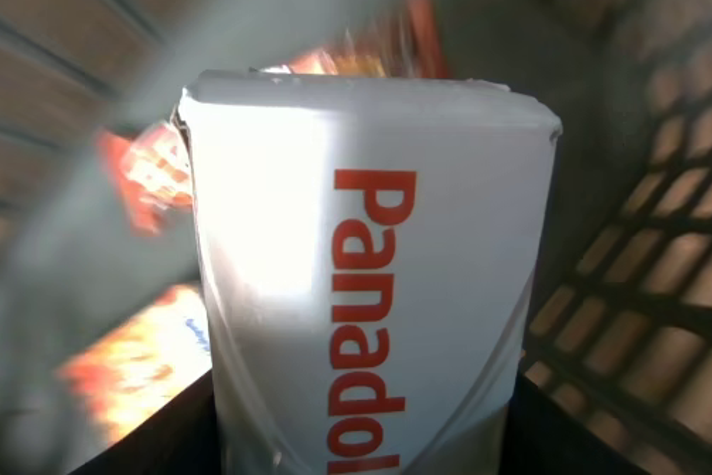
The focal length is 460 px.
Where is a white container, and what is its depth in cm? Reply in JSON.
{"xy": [371, 179], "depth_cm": 6.1}
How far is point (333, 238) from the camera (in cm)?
6.3
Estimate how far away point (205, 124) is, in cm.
6.0
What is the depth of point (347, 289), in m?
0.065
